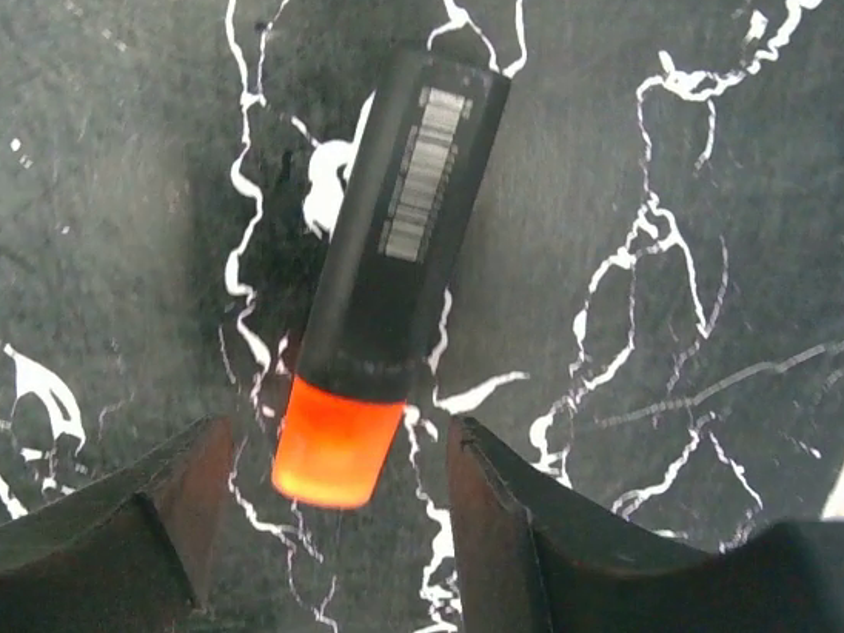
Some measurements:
Q1. If a loop walks image rows from top to bottom, which of the orange cap near (338, 428) or the orange-capped black marker near (438, 103) does it hit last? Answer in JSON.
A1. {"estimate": "the orange cap"}

Q2. If each object's y is its pixel distance from the top edge of the image, which is farther from zero, the orange-capped black marker near (438, 103) or the orange cap near (338, 428)? Answer in JSON.
A2. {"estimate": "the orange cap"}

